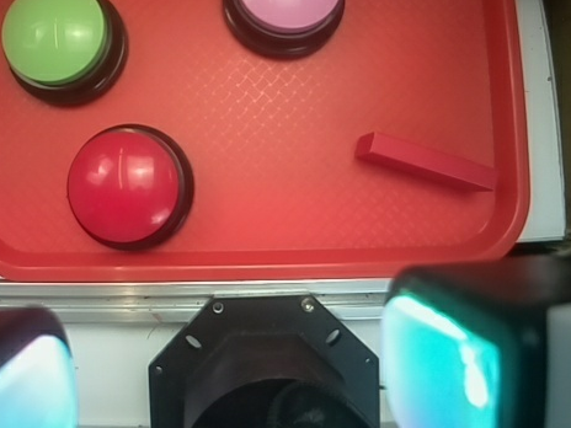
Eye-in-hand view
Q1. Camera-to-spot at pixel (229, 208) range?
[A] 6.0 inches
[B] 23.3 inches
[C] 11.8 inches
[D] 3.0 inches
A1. [C]

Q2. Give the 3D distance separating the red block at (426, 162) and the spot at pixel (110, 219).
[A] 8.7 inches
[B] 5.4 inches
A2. [A]

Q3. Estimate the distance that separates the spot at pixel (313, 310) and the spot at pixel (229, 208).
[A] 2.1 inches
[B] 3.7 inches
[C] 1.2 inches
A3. [B]

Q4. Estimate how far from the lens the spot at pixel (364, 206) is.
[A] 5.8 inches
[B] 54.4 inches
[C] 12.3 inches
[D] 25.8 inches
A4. [C]

